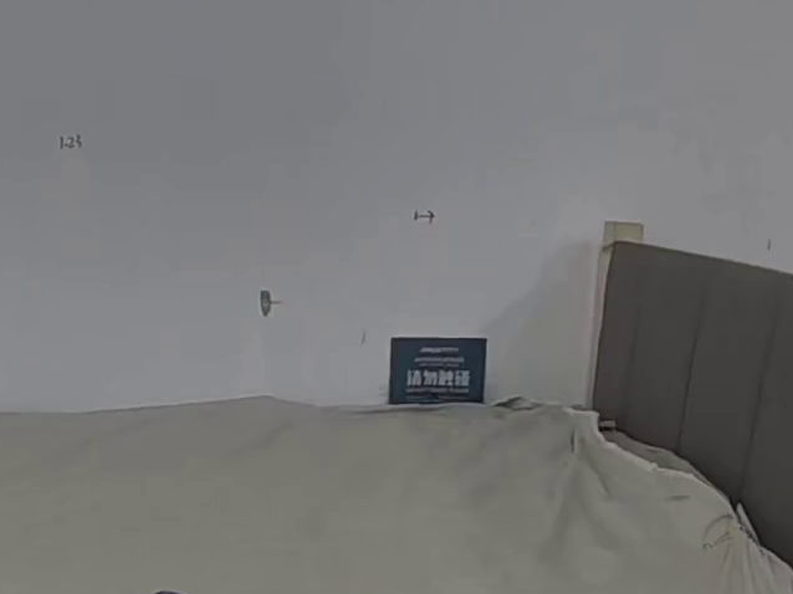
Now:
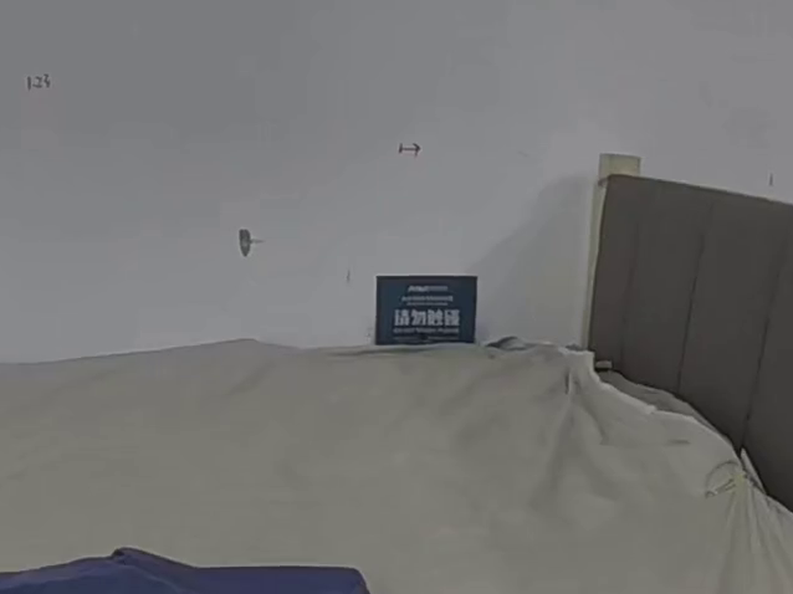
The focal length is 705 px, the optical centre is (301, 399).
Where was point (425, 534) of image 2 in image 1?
[442, 583]
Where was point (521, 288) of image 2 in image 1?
[529, 351]
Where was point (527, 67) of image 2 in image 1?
[537, 138]
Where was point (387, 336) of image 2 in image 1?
[400, 395]
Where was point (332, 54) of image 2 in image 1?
[352, 124]
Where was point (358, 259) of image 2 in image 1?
[373, 320]
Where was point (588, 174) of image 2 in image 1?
[594, 240]
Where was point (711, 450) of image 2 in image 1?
[708, 505]
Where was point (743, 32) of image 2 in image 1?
[743, 101]
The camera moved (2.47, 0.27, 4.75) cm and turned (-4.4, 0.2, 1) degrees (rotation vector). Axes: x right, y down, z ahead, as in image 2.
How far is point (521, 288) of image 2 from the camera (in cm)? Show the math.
In image 1: (529, 351)
Lens distortion: too large to triangulate
Depth by eye ≈ 120.8 cm
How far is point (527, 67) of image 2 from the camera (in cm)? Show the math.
In image 1: (537, 138)
Lens distortion: too large to triangulate
Depth by eye ≈ 107.0 cm
